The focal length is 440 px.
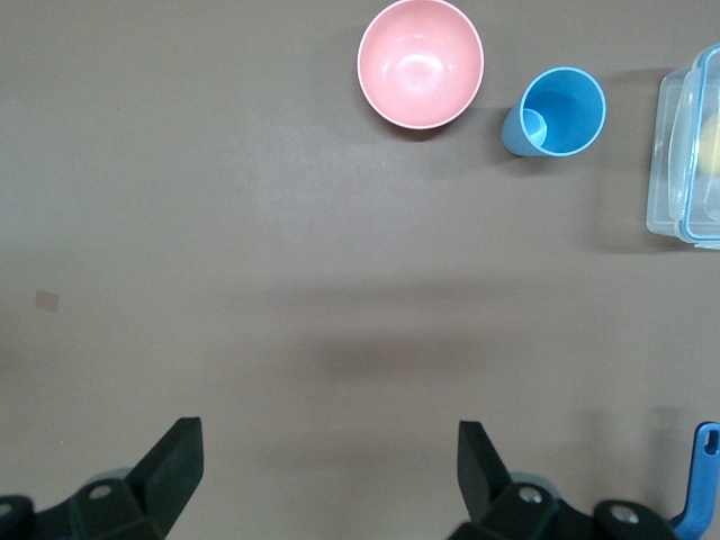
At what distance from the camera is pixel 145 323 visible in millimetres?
558

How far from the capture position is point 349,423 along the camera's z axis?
0.571 meters

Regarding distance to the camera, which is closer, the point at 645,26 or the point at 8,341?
the point at 645,26

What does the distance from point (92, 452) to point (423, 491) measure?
1.471ft

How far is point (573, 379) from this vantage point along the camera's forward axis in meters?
0.561

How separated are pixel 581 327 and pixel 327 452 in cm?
36.7

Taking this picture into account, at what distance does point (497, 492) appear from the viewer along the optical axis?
0.112m

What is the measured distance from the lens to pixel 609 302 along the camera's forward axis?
54.8cm

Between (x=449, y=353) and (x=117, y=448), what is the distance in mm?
461

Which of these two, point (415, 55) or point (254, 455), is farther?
point (254, 455)

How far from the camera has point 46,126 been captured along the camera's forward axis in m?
0.530

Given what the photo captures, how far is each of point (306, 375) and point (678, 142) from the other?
20.30 inches

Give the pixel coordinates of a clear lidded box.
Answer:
(686, 158)

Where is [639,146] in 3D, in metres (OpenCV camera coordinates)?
(0.337, -0.152, 0.525)

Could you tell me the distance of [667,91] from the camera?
1.655 ft

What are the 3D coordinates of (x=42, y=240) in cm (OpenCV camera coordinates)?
(-40.7, -4.0, 54.7)

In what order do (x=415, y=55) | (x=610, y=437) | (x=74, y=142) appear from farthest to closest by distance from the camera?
1. (x=610, y=437)
2. (x=74, y=142)
3. (x=415, y=55)

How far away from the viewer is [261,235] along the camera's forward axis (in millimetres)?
543
